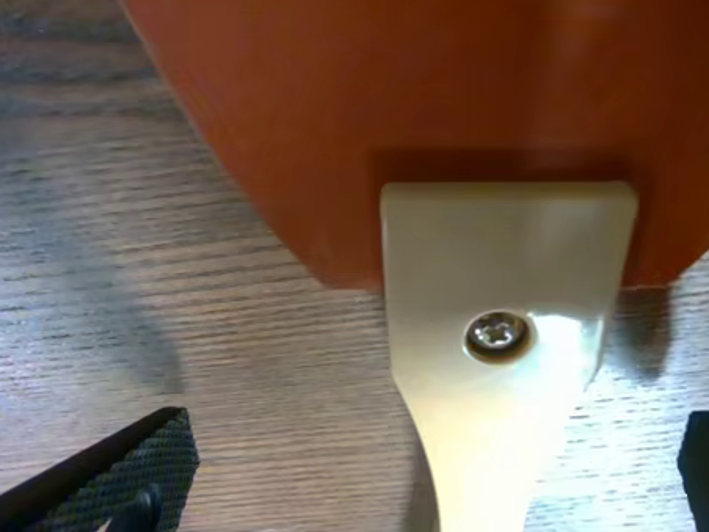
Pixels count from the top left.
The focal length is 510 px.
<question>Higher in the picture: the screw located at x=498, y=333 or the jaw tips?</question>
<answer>The screw located at x=498, y=333.</answer>
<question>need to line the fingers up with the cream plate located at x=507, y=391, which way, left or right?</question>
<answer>Right.</answer>
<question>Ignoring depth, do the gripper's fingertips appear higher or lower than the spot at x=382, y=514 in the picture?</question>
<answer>Higher.</answer>
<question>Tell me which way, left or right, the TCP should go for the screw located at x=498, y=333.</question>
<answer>Right.</answer>
